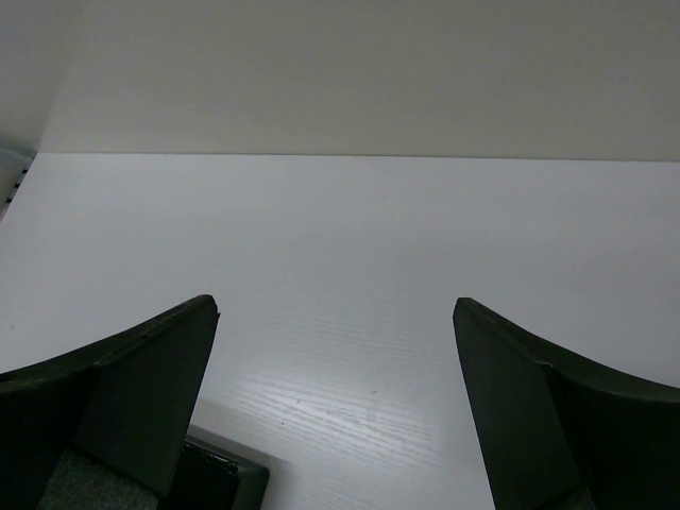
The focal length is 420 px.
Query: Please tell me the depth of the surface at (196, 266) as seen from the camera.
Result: 48.9 centimetres
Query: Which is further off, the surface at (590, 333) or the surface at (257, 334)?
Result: the surface at (257, 334)
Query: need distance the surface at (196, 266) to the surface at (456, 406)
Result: 32.6 centimetres
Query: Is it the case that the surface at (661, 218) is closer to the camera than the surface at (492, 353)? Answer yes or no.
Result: no
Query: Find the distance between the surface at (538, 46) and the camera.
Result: 27.3 centimetres
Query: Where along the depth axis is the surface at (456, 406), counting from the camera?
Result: 33.9 centimetres
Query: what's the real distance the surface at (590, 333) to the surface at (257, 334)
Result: 30.2 centimetres
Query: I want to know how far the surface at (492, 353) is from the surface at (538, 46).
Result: 24.6 centimetres
